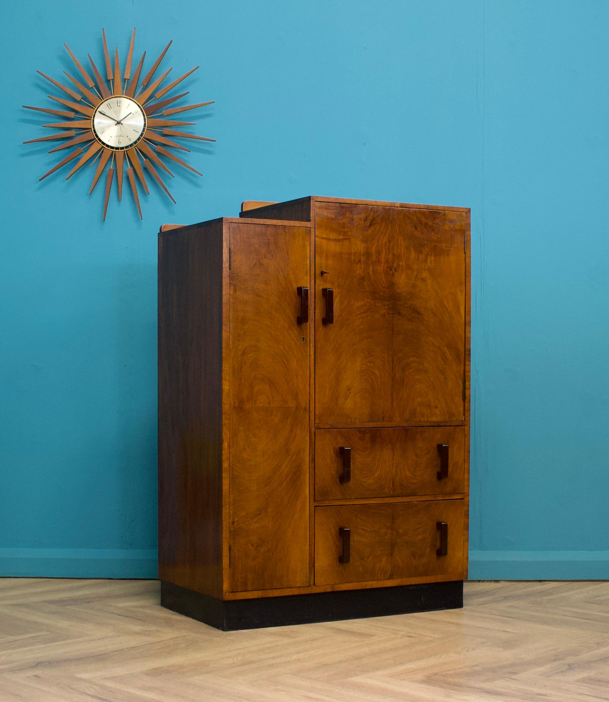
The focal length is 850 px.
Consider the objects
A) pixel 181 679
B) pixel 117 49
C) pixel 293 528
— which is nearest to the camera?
pixel 181 679

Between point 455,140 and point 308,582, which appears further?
point 455,140

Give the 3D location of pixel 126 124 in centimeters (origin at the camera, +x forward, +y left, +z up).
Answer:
(361, 75, 96)

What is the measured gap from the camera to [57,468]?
3.61m

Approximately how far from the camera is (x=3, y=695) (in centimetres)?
220

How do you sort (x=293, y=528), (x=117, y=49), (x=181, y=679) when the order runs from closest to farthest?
1. (x=181, y=679)
2. (x=293, y=528)
3. (x=117, y=49)

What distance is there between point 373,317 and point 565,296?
120 cm

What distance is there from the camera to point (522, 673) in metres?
2.41

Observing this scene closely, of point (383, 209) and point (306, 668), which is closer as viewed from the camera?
point (306, 668)

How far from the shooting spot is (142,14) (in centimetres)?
362

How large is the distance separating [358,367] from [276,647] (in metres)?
0.97

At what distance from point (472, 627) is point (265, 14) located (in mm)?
2632

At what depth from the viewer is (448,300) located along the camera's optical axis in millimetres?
3125

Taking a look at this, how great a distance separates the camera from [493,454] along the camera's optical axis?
3723 mm

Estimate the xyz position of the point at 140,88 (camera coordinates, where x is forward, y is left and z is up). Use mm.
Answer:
(3607, 694, 1112)

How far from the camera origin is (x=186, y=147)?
3.65m

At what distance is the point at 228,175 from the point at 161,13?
74 cm

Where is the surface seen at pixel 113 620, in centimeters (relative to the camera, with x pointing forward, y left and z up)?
(295, 66, -93)

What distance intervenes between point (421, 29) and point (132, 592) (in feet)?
8.79

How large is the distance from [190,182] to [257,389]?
123 centimetres

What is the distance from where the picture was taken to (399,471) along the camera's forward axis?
3045mm

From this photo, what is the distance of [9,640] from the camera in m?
2.69
